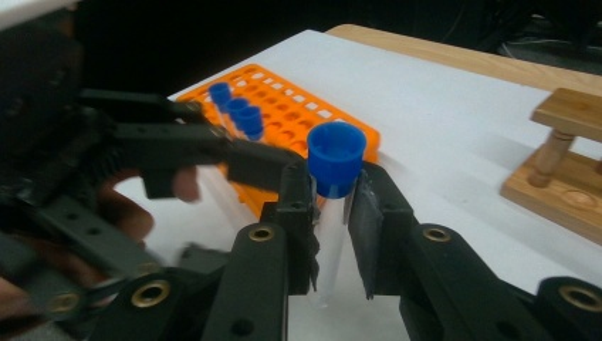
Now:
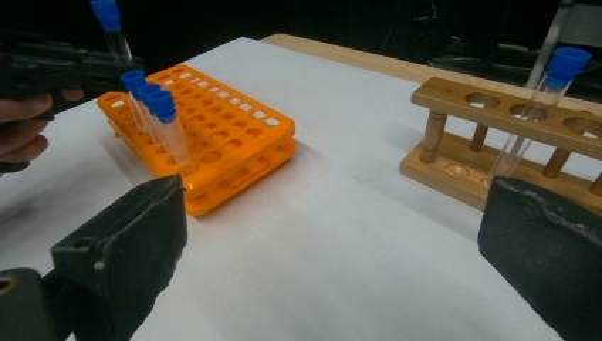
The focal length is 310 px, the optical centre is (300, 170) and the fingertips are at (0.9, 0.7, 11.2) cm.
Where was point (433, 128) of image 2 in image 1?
[554, 149]
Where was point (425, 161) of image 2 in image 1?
[535, 184]
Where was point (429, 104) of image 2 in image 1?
[556, 124]
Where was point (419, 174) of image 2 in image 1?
[527, 199]
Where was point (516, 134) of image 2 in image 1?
out of view
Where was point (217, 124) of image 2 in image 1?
[296, 133]
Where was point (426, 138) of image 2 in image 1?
[541, 159]
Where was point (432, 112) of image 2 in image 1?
[556, 132]
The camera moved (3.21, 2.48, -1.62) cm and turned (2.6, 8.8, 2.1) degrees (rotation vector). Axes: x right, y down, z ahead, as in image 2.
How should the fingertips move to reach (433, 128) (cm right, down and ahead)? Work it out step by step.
Same point in image 1: (554, 149)
Lens distortion: small
With the camera's turn undone = (554, 149) rotated by (-2.6, -8.8, -2.1) degrees = (482, 157)
Parallax in x = 482 - 433 = 49 px
Pixels from centre = 482 - 300 = 182 px
Depth = (focal length · move right - pixels from centre · move ahead) / parallax = (310 · 3.21 - 182 · (-1.62)) / 49 = (995.1 - (-294.84)) / 49 = 1289.94 / 49 = 26.3 cm
Right of the camera = (x - centre x) · depth / focal length = (433 - 300) · 26.3 / 310 = 11.3 cm
Down from the camera = (y - centre y) · depth / focal length = (128 - 170) · 26.3 / 310 = -3.6 cm
Offset = (right, down, depth) - fingertips = (11.3, -3.6, 26.3) - (0.9, 0.7, 11.2) = (10.4, -4.3, 15.1) cm
Is that point where the fingertips would close? no
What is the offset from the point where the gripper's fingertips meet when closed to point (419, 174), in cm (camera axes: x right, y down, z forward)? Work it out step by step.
Same point in image 1: (527, 199)
Lens distortion: small
With the camera's turn undone = (527, 199) rotated by (-2.6, -8.8, -2.1) degrees = (463, 203)
Parallax in x = 463 - 419 = 44 px
Pixels from centre = 463 - 300 = 163 px
Depth = (focal length · move right - pixels from centre · move ahead) / parallax = (310 · 3.21 - 163 · (-1.62)) / 44 = (995.1 - (-264.06)) / 44 = 1259.16 / 44 = 28.6 cm
Right of the camera = (x - centre x) · depth / focal length = (419 - 300) · 28.6 / 310 = 11.0 cm
Down from the camera = (y - centre y) · depth / focal length = (174 - 170) · 28.6 / 310 = 0.4 cm
Offset = (right, down, depth) - fingertips = (11.0, 0.4, 28.6) - (0.9, 0.7, 11.2) = (10.1, -0.3, 17.4) cm
Is that point where the fingertips would close? no
